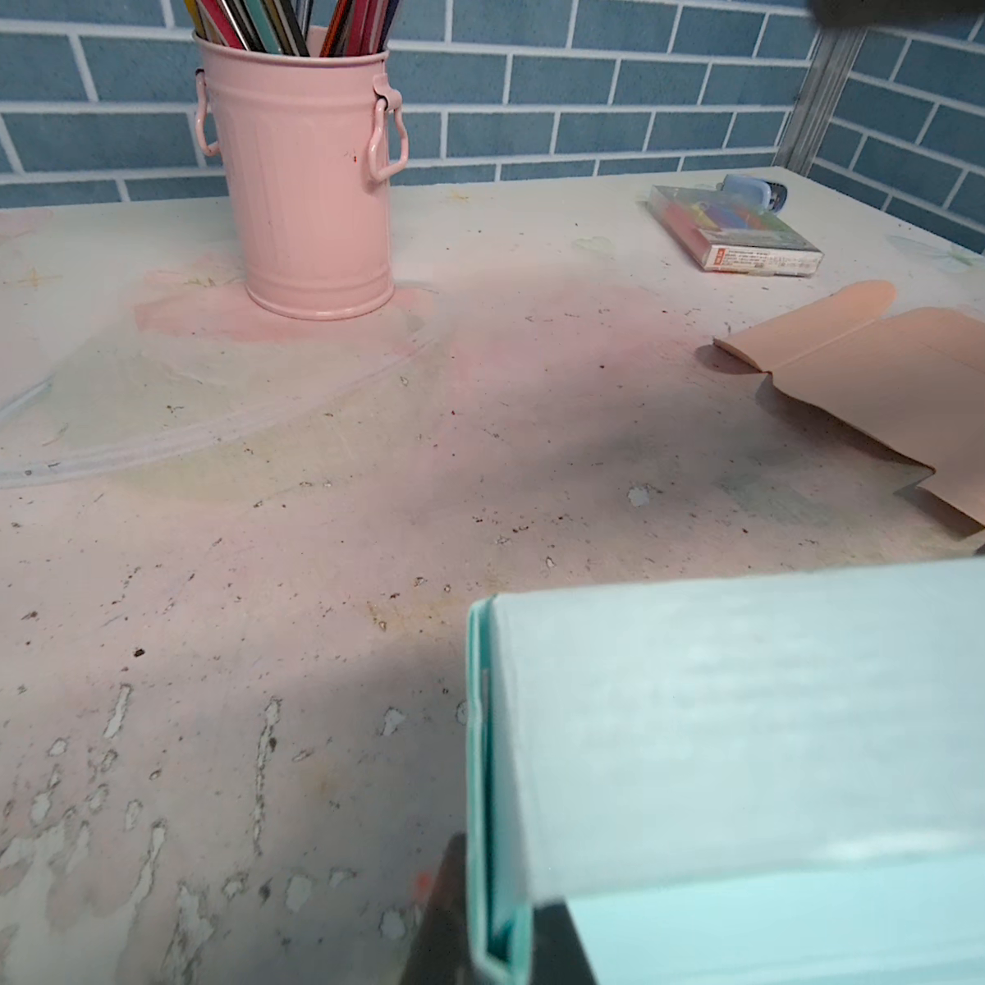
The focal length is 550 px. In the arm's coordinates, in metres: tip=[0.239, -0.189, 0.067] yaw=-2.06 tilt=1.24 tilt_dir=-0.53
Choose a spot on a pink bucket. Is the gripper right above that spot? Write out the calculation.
Pink bucket: at (300, 111)
Going straight down, the gripper lands at: (485, 859)
Gap right in the image ~ -0.093 m
Gap up in the image ~ 0.295 m
Image right, in the arm's axes = (cos(yaw), sin(yaw)) = (cos(-2.06), sin(-2.06)) = (-0.470, -0.883)
Image up, in the arm's axes = (-sin(yaw), cos(yaw)) = (0.883, -0.470)
Move = gap right * image right + gap up * image up = -0.093 * (-0.470, -0.883) + 0.295 * (0.883, -0.470) = (0.304, -0.057) m
Target = tip + move = (0.239, -0.189) + (0.304, -0.057) = (0.543, -0.246) m
Distance to move = sqrt(0.304**2 + (-0.057)**2) = 0.309 m
Lined up (within 0.02 m)? 0.309 >= 0.02, so no
